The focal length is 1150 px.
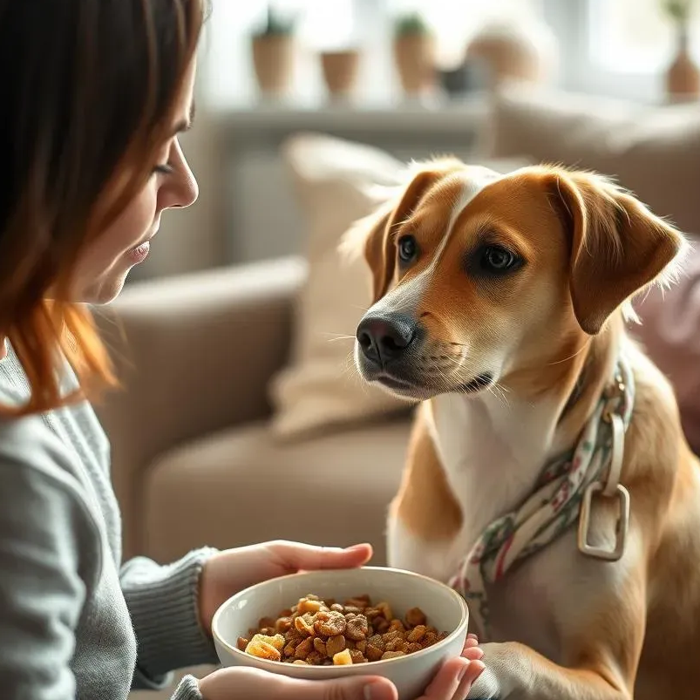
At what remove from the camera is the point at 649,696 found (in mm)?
1207

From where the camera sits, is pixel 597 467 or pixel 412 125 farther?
pixel 412 125

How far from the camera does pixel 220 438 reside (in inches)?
80.2

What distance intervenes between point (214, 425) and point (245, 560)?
3.34ft

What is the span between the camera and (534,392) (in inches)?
46.4

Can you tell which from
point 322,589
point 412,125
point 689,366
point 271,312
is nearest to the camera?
point 322,589

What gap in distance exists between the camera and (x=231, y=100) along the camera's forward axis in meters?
3.21

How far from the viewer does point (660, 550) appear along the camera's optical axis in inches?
46.8

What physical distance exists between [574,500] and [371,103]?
2.00m

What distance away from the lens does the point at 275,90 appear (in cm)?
312

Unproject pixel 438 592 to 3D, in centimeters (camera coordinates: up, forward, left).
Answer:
(-20, 97, -7)

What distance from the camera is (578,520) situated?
1.15 meters

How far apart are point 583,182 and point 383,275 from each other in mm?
257

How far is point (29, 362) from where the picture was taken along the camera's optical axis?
30.5 inches

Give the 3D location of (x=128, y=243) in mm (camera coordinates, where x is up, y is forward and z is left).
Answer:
(78, 844, 163)

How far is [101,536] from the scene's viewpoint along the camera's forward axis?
74 centimetres

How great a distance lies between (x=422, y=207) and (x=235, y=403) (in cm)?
99

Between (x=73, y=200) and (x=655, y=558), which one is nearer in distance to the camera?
(x=73, y=200)

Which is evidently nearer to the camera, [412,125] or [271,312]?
[271,312]

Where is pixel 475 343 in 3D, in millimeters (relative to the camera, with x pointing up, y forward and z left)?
(7, 1130, -123)

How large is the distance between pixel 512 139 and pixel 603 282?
1054 mm

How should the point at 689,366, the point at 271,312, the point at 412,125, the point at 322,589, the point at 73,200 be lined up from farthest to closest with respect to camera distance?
the point at 412,125 > the point at 271,312 > the point at 689,366 > the point at 322,589 > the point at 73,200

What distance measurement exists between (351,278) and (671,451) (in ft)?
3.03
